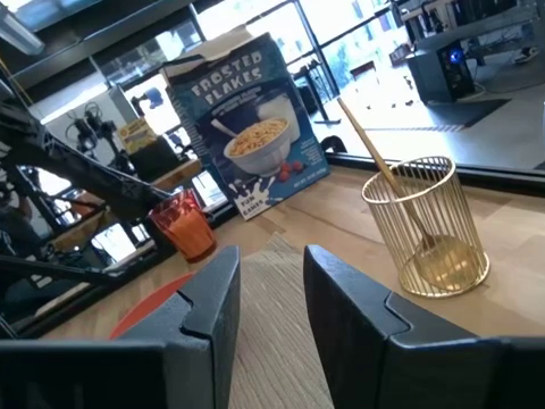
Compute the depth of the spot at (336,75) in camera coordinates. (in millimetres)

about 3845 millimetres

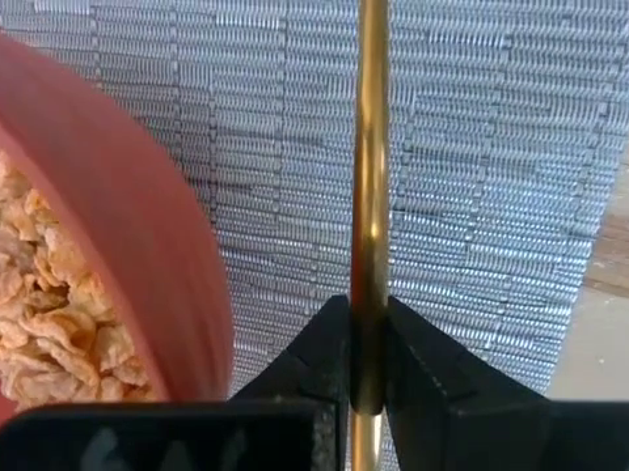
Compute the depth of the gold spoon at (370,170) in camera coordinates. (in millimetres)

about 89 millimetres

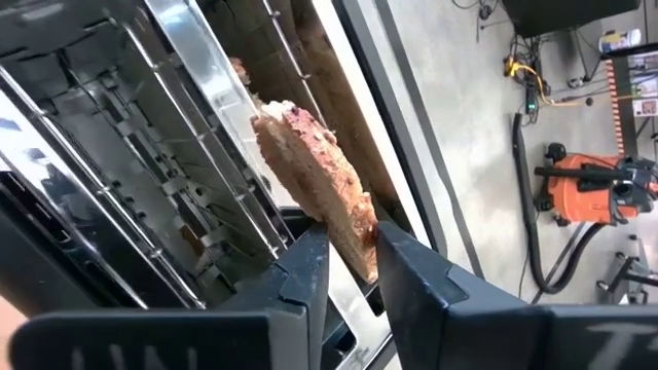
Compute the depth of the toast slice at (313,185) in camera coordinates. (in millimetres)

about 102 millimetres

